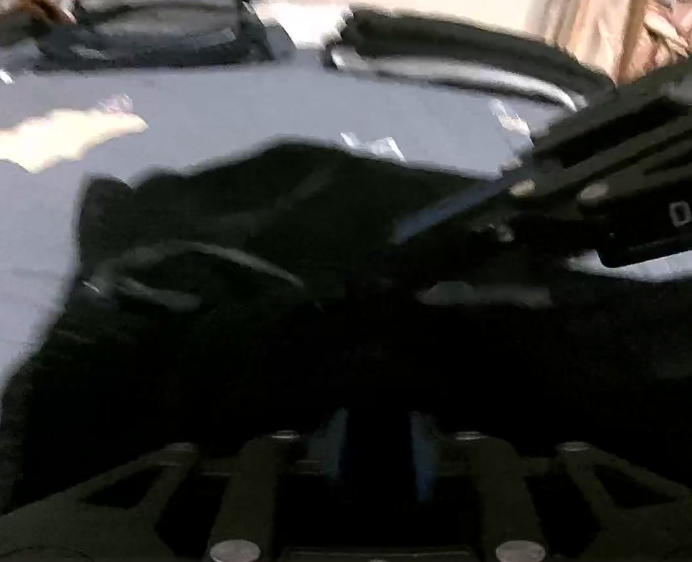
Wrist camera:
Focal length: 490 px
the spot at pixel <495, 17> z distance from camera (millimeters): 1701
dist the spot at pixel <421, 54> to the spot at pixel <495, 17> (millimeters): 1217
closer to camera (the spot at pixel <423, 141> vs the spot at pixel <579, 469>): spot at pixel <579, 469>
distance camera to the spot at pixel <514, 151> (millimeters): 609
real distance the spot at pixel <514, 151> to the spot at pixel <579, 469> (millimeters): 601
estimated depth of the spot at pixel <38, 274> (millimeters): 296
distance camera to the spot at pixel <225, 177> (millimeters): 366
